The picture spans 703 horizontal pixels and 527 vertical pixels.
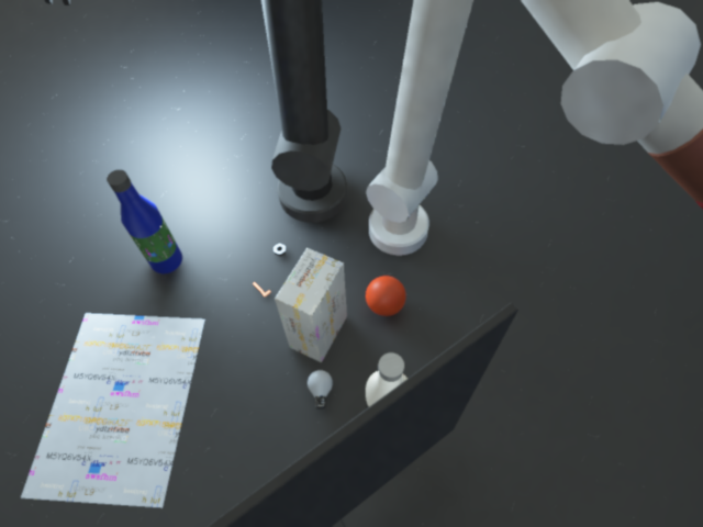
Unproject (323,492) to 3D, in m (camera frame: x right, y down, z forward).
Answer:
(-0.024, 0.193, 0.457)

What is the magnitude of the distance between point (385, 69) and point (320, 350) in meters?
0.72

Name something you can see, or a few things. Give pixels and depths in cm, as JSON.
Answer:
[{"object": "box", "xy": [313, 304], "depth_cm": 74.1}, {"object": "bulb", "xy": [320, 388], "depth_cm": 82.6}, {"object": "ball", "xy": [386, 295], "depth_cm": 87.3}]

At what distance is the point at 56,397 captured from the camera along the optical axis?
86.2 centimetres

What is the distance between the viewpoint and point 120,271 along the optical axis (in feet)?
3.22

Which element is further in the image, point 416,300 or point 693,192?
point 416,300

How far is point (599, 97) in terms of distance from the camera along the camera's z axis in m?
0.46

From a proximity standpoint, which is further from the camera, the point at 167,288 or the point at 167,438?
the point at 167,288

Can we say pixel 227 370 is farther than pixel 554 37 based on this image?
Yes

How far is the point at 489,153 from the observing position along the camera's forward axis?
43.65 inches

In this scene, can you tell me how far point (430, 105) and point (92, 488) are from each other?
721 mm

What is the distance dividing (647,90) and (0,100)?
1321 mm

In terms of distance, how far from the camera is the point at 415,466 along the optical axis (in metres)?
0.80

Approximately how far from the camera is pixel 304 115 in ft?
2.73

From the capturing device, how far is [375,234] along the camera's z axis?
3.186ft

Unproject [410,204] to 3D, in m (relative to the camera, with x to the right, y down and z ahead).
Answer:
(0.093, -0.093, 0.858)

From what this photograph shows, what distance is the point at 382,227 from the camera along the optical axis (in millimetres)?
976

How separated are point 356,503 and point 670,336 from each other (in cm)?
59.9
